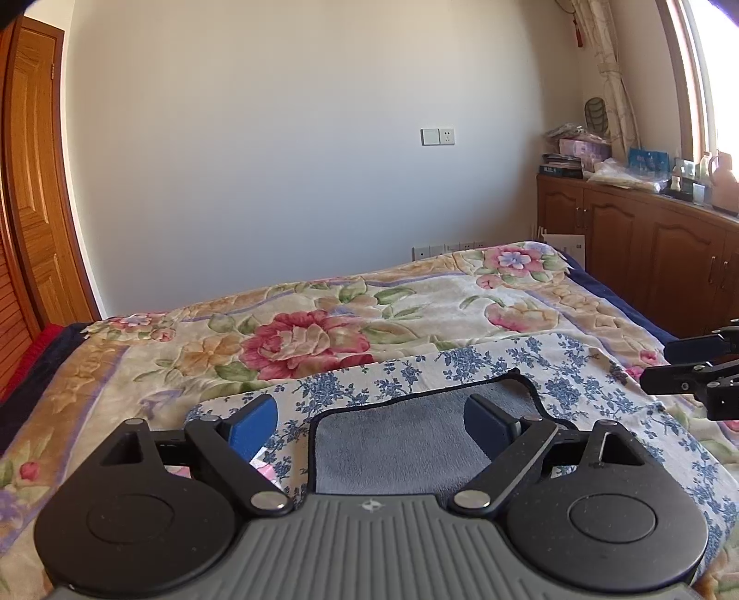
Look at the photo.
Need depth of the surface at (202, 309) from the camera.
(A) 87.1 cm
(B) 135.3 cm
A
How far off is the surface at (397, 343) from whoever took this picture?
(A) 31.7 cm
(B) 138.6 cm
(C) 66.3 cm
C
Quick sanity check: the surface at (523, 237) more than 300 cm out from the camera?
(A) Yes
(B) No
B
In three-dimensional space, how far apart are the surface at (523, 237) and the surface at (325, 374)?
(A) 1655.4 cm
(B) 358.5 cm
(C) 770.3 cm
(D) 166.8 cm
D
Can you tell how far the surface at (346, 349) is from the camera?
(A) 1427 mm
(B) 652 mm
B
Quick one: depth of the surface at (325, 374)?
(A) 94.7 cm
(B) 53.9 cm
B
